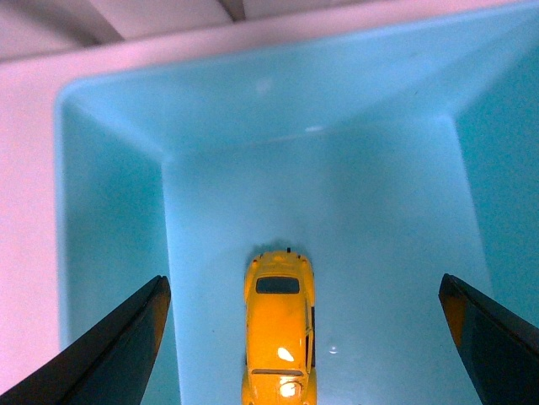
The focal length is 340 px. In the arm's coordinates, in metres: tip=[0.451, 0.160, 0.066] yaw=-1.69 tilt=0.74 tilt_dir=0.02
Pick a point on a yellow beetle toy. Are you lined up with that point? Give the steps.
Yellow beetle toy: pixel (280, 330)
Spot straight below the gripper: (301, 278)
Error right in the image: about -0.013 m
Error up in the image: about -0.030 m
Image right, in the arm's axes = (cos(yaw), sin(yaw)) = (cos(-1.69), sin(-1.69)) = (-0.119, -0.993)
Image up, in the arm's axes = (-sin(yaw), cos(yaw)) = (0.993, -0.119)
Move = error right * image right + error up * image up = -0.013 * (-0.119, -0.993) + (-0.030) * (0.993, -0.119) = (-0.028, 0.016) m
New position = tip + move = (0.451, 0.160) + (-0.028, 0.016) = (0.423, 0.176) m
Length of the move = sqrt((-0.028)^2 + 0.016^2) = 0.032 m
Lined up (within 0.02 m)? 0.032 >= 0.02, so no
